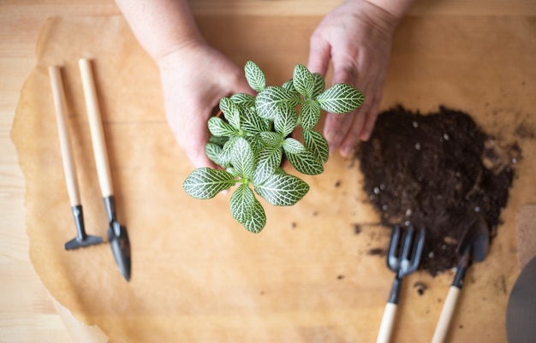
Whats the length of the wooden handle located at 64,133
A rough figure will do. Answer in a sentence.
I make the wooden handle located at 64,133 about 6 in.
Along whichever side is longest, how long is the small hand tool located at 104,171? A rough figure will do. Tell me briefly.
Looks like 10 in.
When you look at this photo, can you tell me which of the two, the small hand tool located at 104,171 or the fittonia plant located at 268,143, is positioned farther away from the camera that took it? Answer in a sentence.
The small hand tool lies farther out.
width check, the black metal tool head located at 120,248 vs 2 in: is it wider
No
Estimate how far from the lens the wooden handle located at 64,133 is. A rough figure will do. Answer in a sentence.
That's 27 in.
